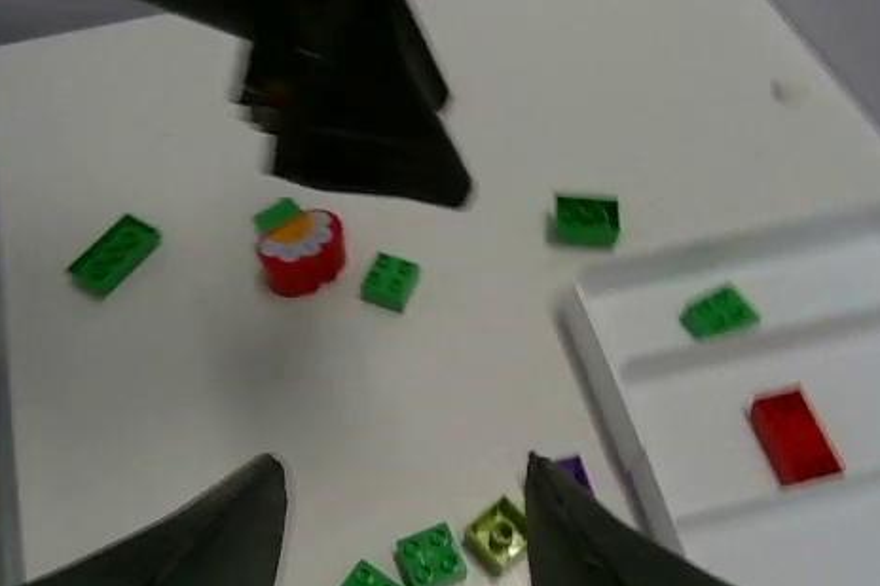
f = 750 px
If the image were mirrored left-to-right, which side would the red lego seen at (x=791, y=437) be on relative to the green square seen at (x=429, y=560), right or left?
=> Left
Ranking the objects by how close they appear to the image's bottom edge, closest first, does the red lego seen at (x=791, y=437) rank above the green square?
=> No
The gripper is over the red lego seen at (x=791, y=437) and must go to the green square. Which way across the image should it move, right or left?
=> Left
